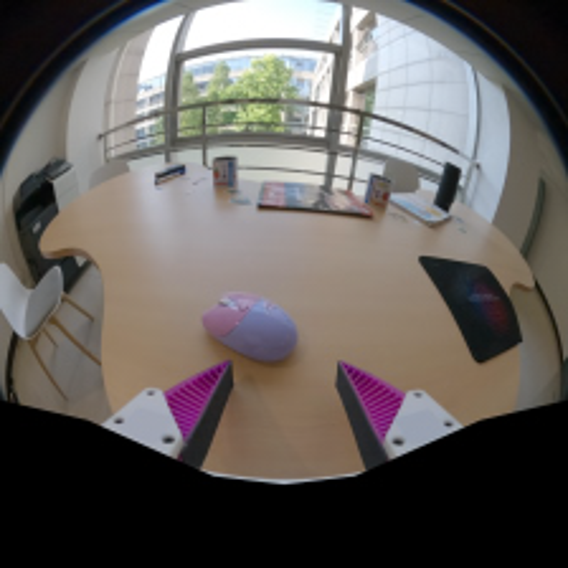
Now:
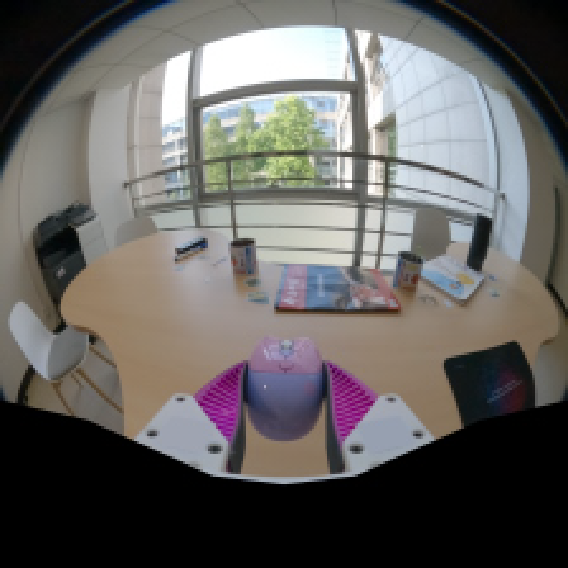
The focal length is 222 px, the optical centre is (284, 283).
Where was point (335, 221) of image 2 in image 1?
[305, 165]
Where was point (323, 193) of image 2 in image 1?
[293, 140]
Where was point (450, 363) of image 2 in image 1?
[425, 260]
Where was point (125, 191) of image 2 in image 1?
[99, 142]
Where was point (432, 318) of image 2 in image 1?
[402, 228]
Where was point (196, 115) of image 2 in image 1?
[177, 67]
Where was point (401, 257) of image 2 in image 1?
[373, 177]
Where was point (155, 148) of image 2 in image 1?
[130, 102]
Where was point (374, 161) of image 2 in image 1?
[348, 113]
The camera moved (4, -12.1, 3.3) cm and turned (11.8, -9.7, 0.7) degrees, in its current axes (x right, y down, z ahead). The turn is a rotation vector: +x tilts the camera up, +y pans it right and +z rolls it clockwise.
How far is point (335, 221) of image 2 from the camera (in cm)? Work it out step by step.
In image 1: (305, 165)
Lens distortion: too large to triangulate
Depth ≈ 180.6 cm
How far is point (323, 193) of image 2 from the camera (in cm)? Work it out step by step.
In image 1: (293, 140)
Lens distortion: too large to triangulate
Depth ≈ 173.4 cm
